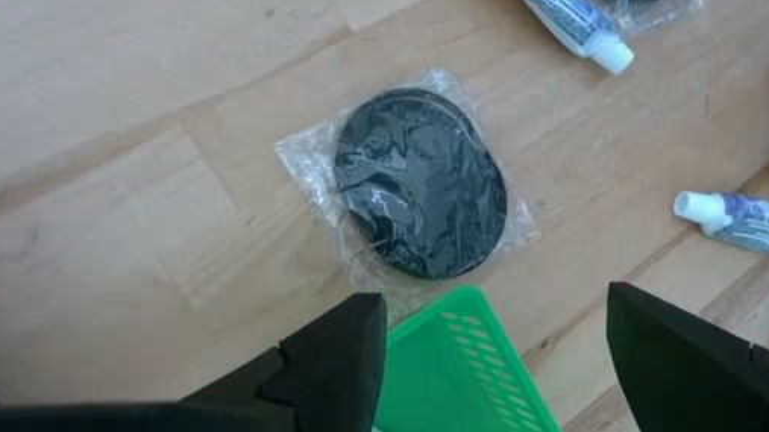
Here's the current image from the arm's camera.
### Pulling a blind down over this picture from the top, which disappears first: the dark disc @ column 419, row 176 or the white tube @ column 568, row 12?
the white tube

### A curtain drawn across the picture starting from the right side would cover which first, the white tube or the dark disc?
the white tube

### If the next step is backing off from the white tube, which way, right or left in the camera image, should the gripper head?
left

